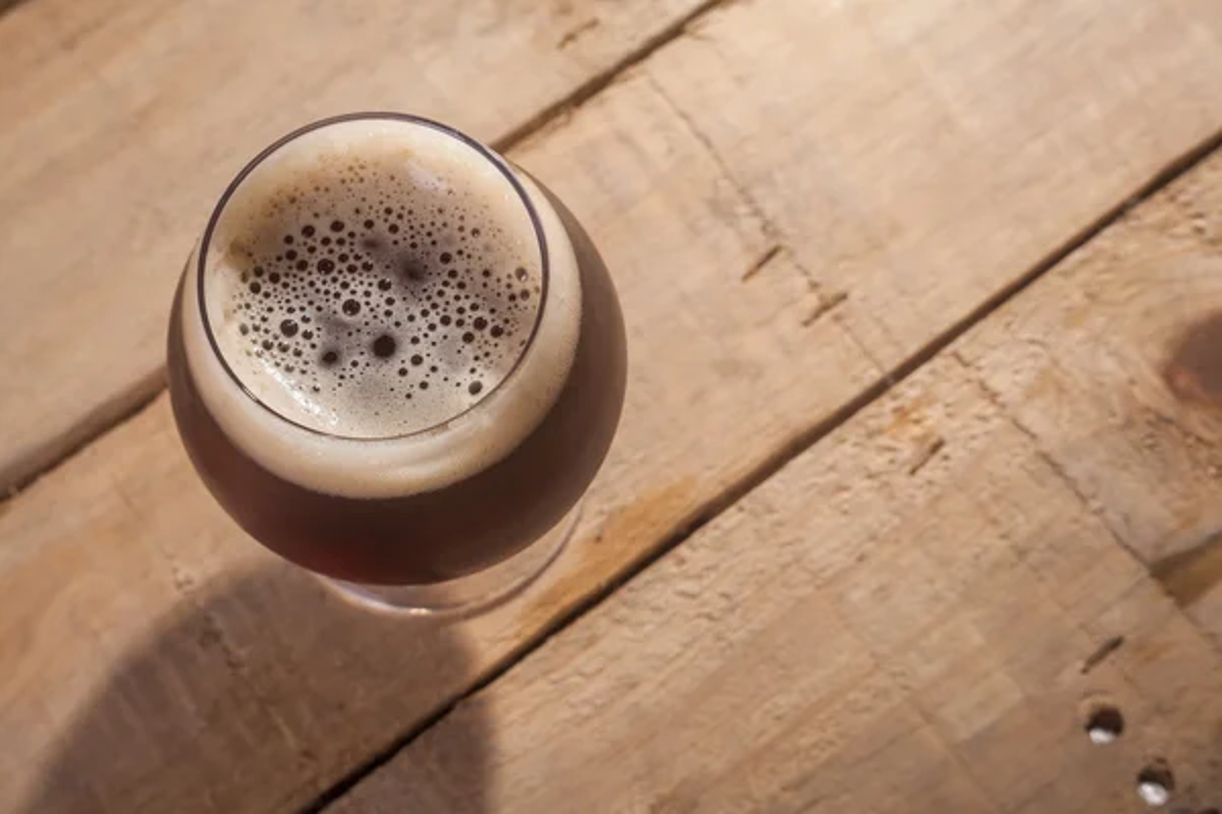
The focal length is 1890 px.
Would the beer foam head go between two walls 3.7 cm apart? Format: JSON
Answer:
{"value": false}
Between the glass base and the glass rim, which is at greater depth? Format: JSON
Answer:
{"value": "glass base"}
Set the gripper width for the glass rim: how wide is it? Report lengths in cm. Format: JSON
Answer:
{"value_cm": 6.7}
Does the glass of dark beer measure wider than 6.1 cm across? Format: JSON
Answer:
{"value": true}
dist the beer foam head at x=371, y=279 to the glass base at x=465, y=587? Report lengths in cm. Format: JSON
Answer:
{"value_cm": 10.1}
